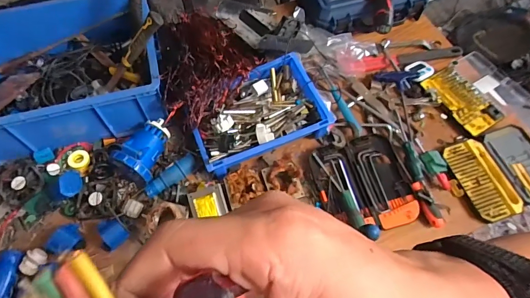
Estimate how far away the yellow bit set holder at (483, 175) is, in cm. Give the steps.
Opposite edges: (455, 143), (507, 218)
True span ≈ 21.2 cm
Apparent span = √((507 − 455)² + (218 − 143)²) = 91 px
Focal length ≈ 360 px
Depth = focal length × true span / apparent span = 360 × 21.2 / 91 = 83.9 cm
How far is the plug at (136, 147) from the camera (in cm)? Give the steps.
Opposite edges: (121, 172), (170, 132)
True span ≈ 14.4 cm
Apparent span = √((170 − 121)² + (172 − 132)²) = 63 px
Depth = focal length × true span / apparent span = 360 × 14.4 / 63 = 82.3 cm
